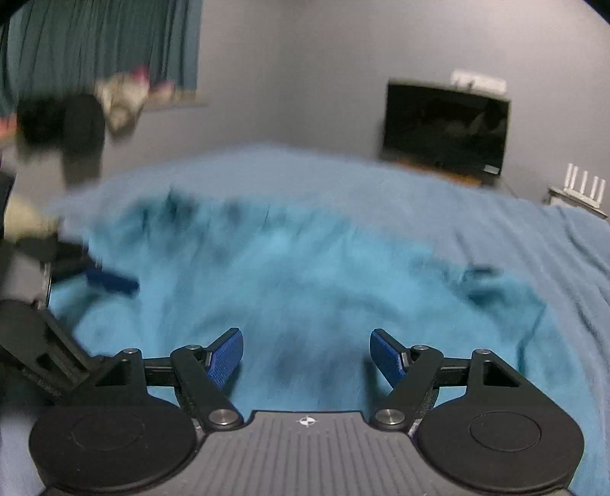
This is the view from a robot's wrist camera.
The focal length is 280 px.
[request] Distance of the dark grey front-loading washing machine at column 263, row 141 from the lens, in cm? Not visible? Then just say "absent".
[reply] absent
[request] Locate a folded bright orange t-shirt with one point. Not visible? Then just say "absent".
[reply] absent
